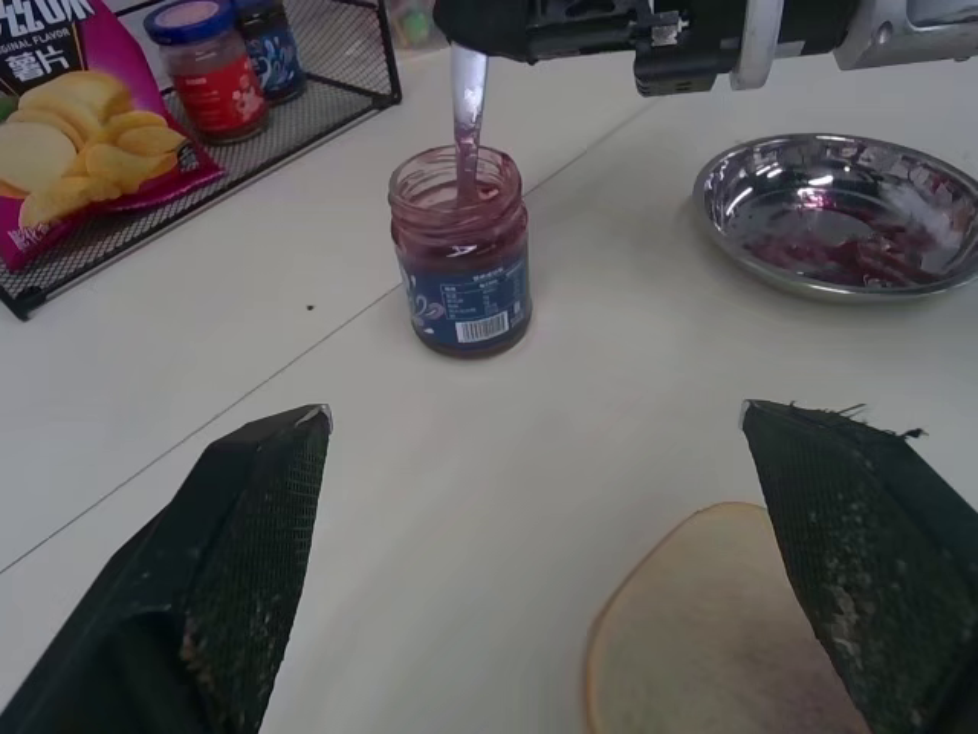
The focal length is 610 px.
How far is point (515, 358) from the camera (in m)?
0.28
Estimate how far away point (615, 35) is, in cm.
20.6
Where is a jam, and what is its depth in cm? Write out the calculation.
Location: (457, 230)
Opposite edges: (395, 255), (527, 248)
Span in the image = √((527 - 395)² + (255 - 248)²) = 132 px
Actual span ≈ 5.4 cm
Depth = focal length × actual span / span in the image = 610 × 5.4 / 132 = 25.0 cm
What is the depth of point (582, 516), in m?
0.22
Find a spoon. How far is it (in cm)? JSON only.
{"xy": [466, 107], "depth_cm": 24.0}
